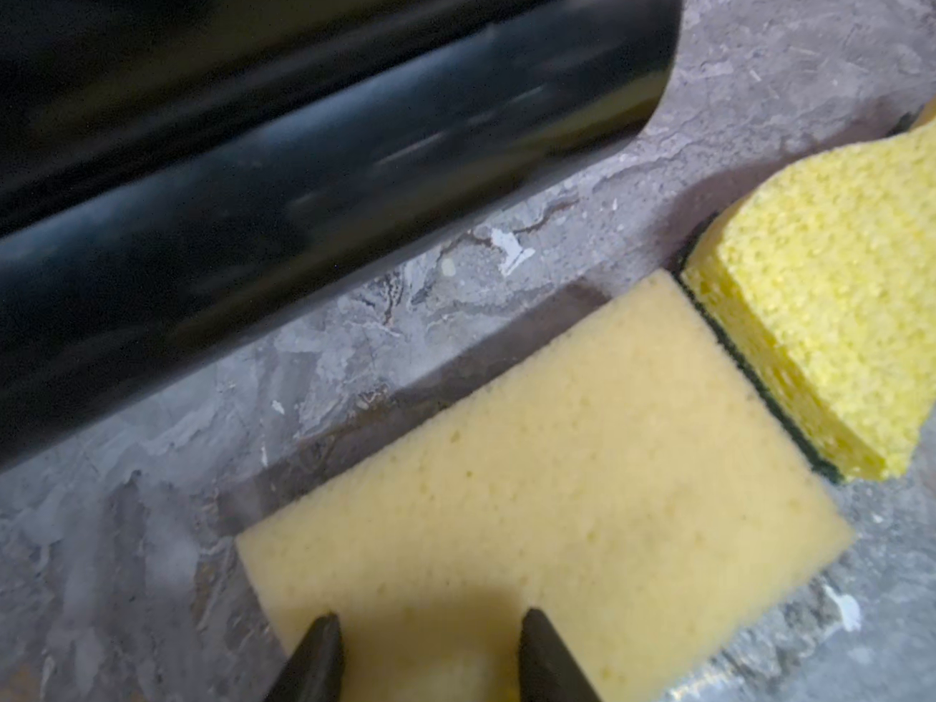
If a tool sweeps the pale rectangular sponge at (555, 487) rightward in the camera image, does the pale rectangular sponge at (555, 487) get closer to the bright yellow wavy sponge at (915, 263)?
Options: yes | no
yes
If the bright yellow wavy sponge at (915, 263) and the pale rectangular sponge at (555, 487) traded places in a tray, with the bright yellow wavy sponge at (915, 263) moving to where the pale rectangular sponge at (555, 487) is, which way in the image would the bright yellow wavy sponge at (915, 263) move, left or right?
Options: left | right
left
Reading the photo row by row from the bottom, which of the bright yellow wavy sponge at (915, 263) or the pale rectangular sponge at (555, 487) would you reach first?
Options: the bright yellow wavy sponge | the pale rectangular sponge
the pale rectangular sponge
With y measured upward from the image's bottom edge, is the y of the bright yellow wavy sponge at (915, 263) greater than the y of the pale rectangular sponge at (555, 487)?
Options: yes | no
yes
